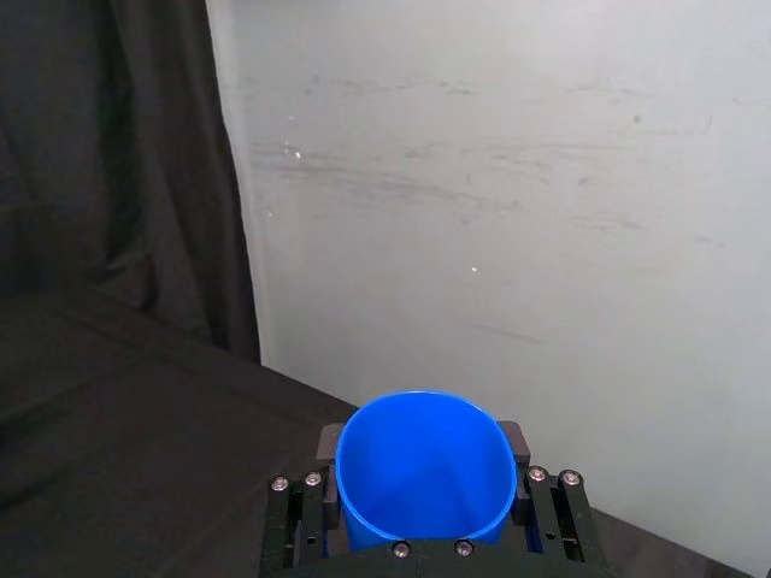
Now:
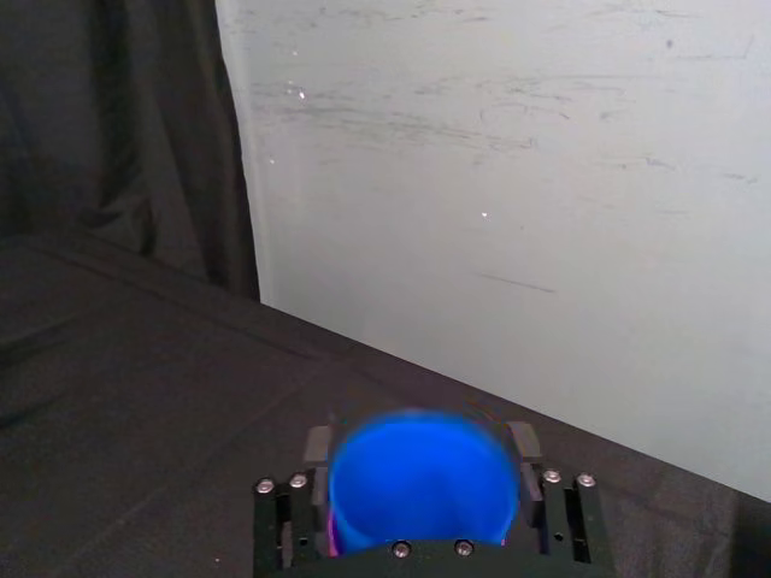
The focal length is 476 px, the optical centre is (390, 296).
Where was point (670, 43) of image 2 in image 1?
[637, 119]
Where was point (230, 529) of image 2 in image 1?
out of view
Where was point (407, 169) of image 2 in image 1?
[399, 225]
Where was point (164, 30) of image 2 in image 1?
[167, 98]
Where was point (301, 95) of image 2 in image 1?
[297, 155]
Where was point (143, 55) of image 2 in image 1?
[148, 121]
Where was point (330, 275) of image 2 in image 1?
[327, 323]
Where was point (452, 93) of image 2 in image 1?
[440, 157]
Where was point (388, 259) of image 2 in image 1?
[383, 309]
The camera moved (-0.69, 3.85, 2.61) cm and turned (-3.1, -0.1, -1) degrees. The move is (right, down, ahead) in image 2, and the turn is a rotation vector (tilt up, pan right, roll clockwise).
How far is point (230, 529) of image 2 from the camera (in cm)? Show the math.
Same point in image 1: out of view, so can't triangulate
Depth by eye ≈ 27.1 cm
